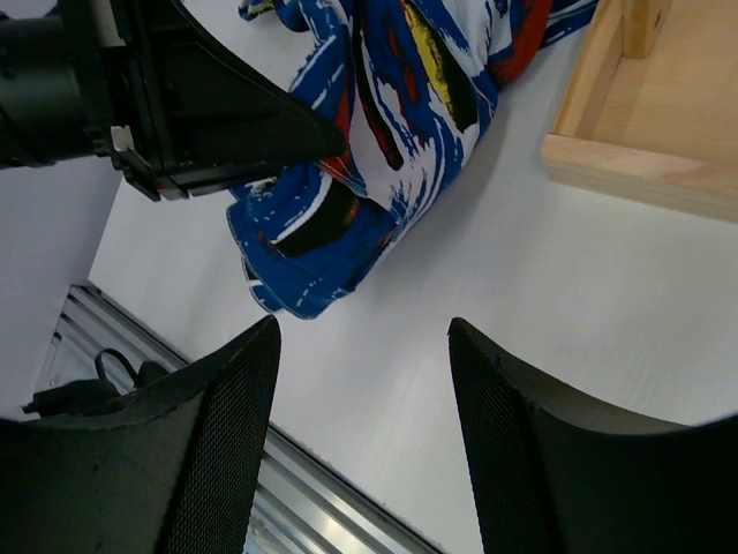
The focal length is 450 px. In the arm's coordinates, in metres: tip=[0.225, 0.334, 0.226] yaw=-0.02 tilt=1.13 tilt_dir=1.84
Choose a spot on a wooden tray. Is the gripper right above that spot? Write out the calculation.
Wooden tray: pixel (644, 132)
Where the gripper would land: (512, 346)
Error right in the picture ≈ 0.094 m
Error up in the picture ≈ 0.139 m
Picture right, in the arm's axes = (cos(yaw), sin(yaw)) = (cos(-0.02), sin(-0.02)) = (1.000, -0.020)
Picture up, in the arm's axes = (-sin(yaw), cos(yaw)) = (0.020, 1.000)
Move = error right × picture right + error up × picture up = 0.094 × (1.000, -0.020) + 0.139 × (0.020, 1.000) = (0.097, 0.137) m
Goal = tip + move = (0.225, 0.334) + (0.097, 0.137) = (0.322, 0.471) m
Length of the move = √(0.097² + 0.137²) = 0.168 m
Lined up (within 0.02 m)? 0.168 ≥ 0.02, so no
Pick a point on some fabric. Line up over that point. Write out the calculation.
Fabric: pixel (408, 74)
Where the gripper would land: (512, 346)
Error right in the picture ≈ -0.027 m
Error up in the picture ≈ 0.159 m
Picture right, in the arm's axes = (cos(yaw), sin(yaw)) = (cos(-0.02), sin(-0.02)) = (1.000, -0.020)
Picture up, in the arm's axes = (-sin(yaw), cos(yaw)) = (0.020, 1.000)
Move = error right × picture right + error up × picture up = -0.027 × (1.000, -0.020) + 0.159 × (0.020, 1.000) = (-0.024, 0.160) m
Goal = tip + move = (0.225, 0.334) + (-0.024, 0.160) = (0.201, 0.494) m
Length of the move = √((-0.024)² + 0.160²) = 0.162 m
Lined up to begin with (within 0.02 m)? 0.162 ≥ 0.02, so no
